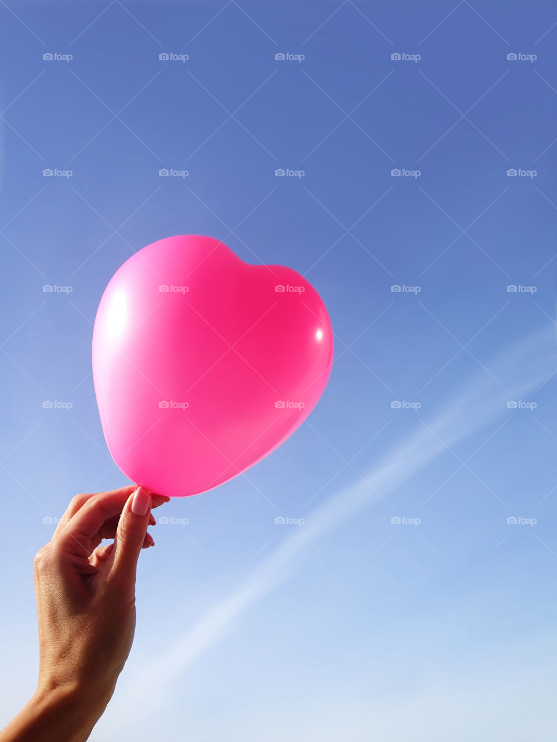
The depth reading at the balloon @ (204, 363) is 18.6 inches.
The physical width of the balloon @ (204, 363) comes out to 5.9 inches.
